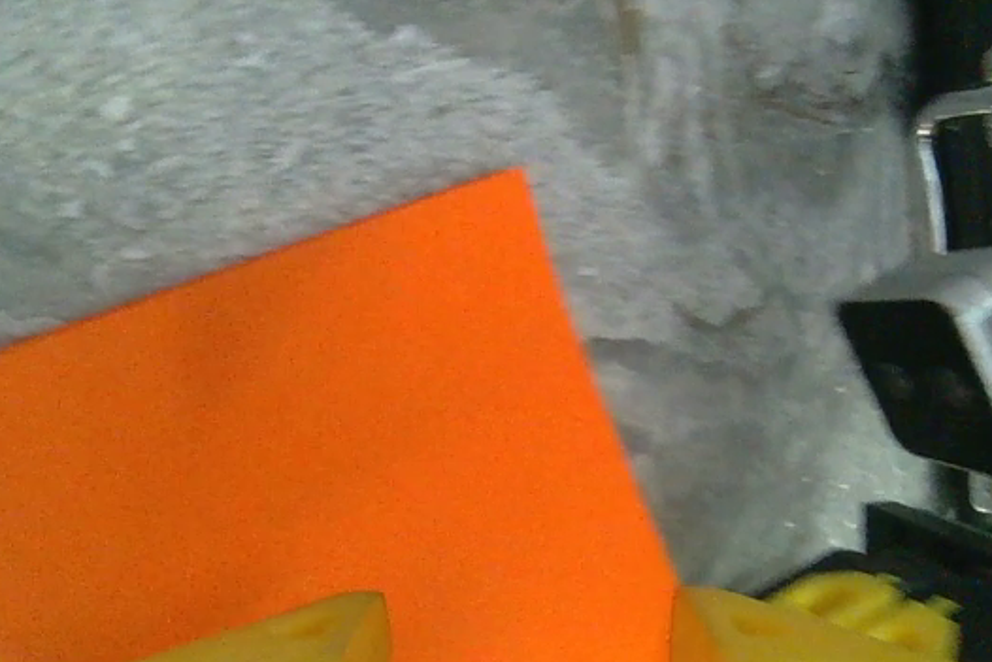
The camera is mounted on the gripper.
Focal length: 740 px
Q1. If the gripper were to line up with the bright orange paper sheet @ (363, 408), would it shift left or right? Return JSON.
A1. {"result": "left"}

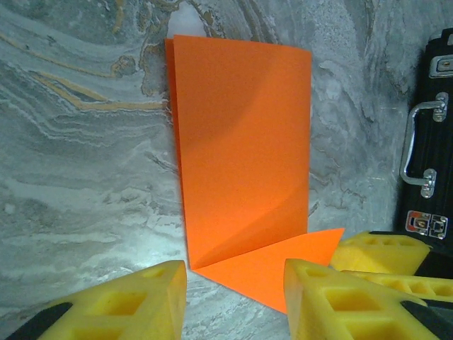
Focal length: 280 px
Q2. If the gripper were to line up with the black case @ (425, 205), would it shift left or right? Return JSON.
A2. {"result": "right"}

